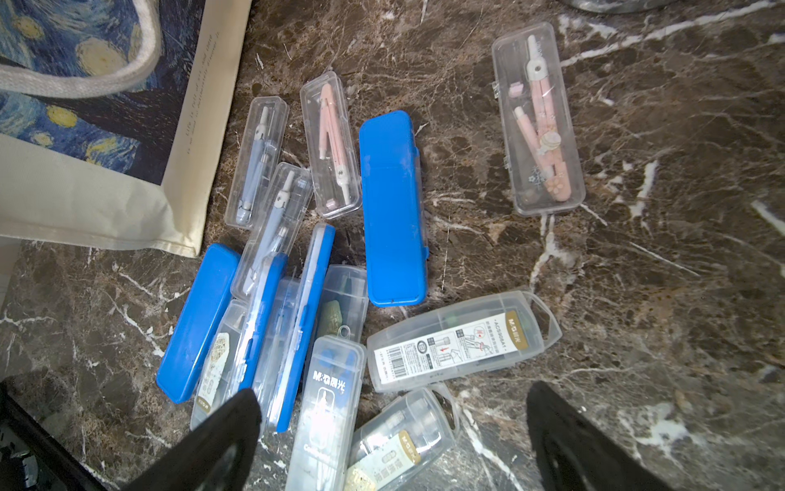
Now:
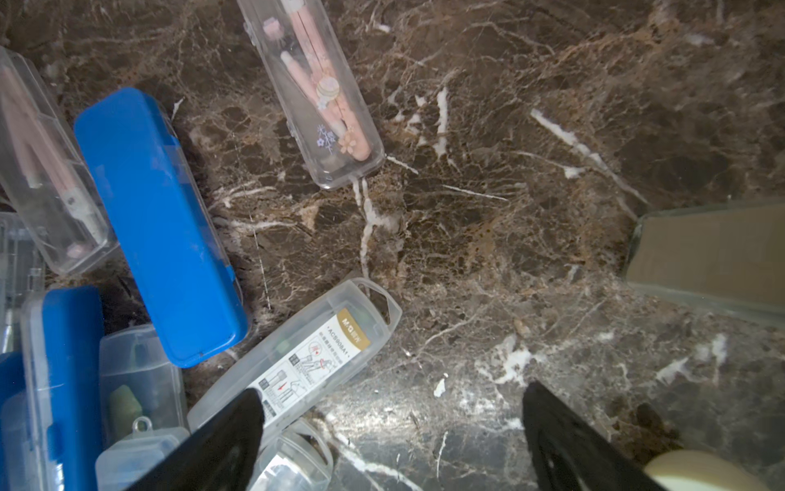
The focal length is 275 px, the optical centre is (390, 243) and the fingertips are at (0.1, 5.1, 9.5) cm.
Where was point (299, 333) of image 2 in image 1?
[468, 316]
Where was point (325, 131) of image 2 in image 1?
[538, 171]
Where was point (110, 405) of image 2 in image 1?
[322, 310]
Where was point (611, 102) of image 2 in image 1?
out of view
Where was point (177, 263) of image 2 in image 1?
[396, 233]
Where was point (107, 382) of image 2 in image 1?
[326, 294]
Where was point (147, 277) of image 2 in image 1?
[373, 236]
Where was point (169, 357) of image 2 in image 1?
[370, 295]
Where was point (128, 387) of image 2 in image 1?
[338, 303]
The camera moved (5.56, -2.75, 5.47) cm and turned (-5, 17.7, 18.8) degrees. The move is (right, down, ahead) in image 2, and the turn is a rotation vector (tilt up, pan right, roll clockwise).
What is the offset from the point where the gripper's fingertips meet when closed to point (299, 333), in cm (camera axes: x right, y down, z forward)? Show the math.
Match in image 1: (468, 316)
Lens distortion: small
Corrected for the turn = (468, 316) rotated by (5, -17.7, -18.8) degrees = (396, 275)
Parallax in x = 396 - 299 = 97 px
Pixels from centre = 396 - 390 = 6 px
Depth = (focal length * move right - pixels from centre * move ahead) / parallax = (275 * 5.56 - 6 * 5.47) / 97 = (1529 - 32.82) / 97 = 1496.18 / 97 = 15.4 cm
Right of the camera ~ -5.1 cm
Down from the camera ~ 4.7 cm
Offset = (right, down, depth) - fingertips = (-5.1, 4.7, 15.4) - (0.1, 5.1, 9.5) = (-5.2, -0.4, 5.9) cm
Between the fingers? no
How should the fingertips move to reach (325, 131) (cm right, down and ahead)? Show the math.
Match in image 1: (538, 171)
Lens distortion: small
Corrected for the turn = (538, 171) rotated by (5, -17.7, -18.8) degrees = (414, 125)
Parallax in x = 414 - 325 = 89 px
Pixels from centre = 414 - 390 = 24 px
Depth = (focal length * move right - pixels from centre * move ahead) / parallax = (275 * 5.56 - 24 * 5.47) / 89 = (1529 - 131.28) / 89 = 1397.72 / 89 = 15.7 cm
Right of the camera ~ -3.8 cm
Down from the camera ~ -6.0 cm
Offset = (right, down, depth) - fingertips = (-3.8, -6.0, 15.7) - (0.1, 5.1, 9.5) = (-3.9, -11.1, 6.2) cm
Between the fingers? no
